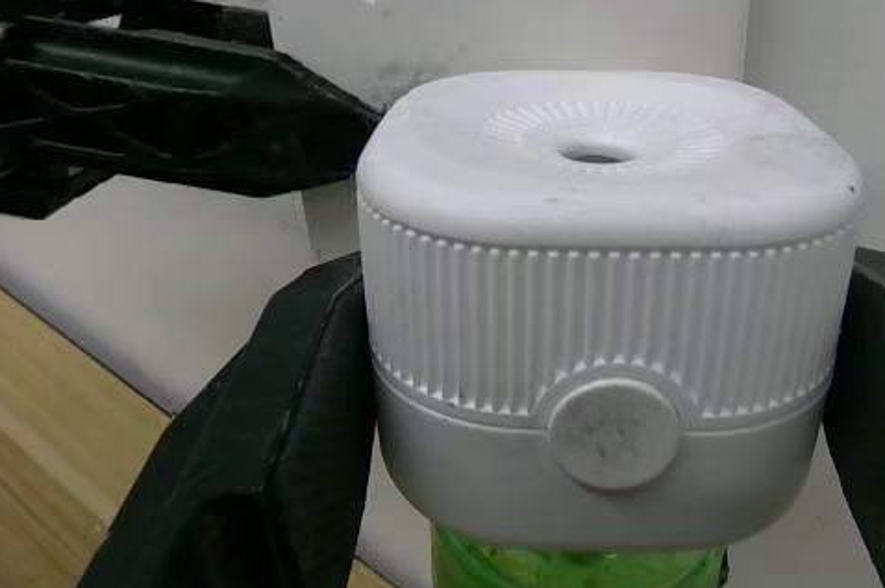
Give the depth of the white cap near (608, 256) relative to the camera. Round it. -> 7 centimeters.
Jaw opening for the white cap near (608, 256)? Round it. -> 5 centimeters.
